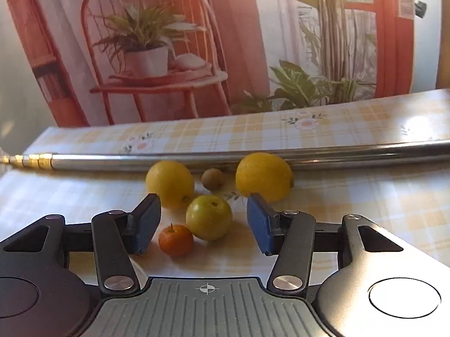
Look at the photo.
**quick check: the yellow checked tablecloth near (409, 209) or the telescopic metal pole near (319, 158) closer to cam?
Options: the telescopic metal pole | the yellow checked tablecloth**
the yellow checked tablecloth

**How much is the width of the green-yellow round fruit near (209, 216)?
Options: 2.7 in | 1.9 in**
1.9 in

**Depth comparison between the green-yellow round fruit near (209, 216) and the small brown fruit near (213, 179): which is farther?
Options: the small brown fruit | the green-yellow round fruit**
the small brown fruit

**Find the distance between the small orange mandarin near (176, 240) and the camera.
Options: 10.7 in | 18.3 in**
10.7 in

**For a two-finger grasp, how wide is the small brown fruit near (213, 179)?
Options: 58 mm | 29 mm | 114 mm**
29 mm

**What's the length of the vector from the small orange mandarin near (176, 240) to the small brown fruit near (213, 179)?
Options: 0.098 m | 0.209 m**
0.098 m

